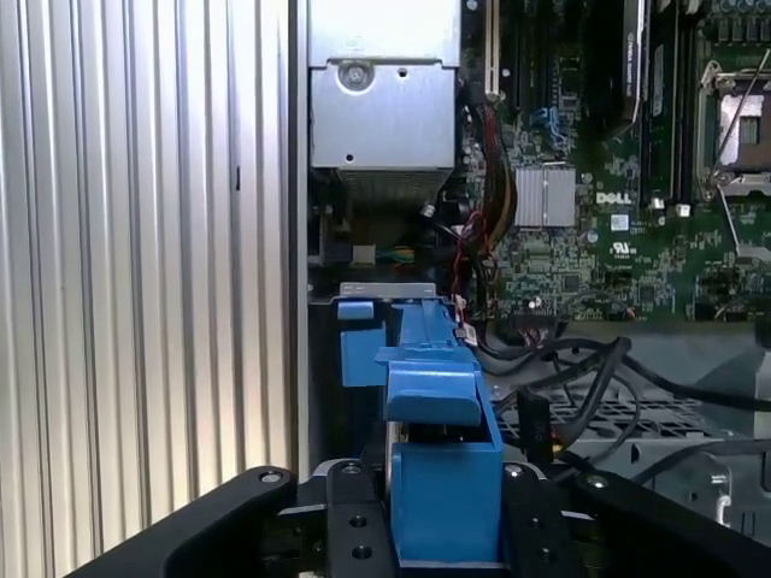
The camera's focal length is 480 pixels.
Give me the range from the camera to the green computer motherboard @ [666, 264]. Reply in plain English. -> I'd say 359 millimetres.
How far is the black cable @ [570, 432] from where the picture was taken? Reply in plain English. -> That's 172 millimetres.
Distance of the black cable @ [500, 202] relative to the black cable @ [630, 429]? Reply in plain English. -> Estimated: 157 millimetres.
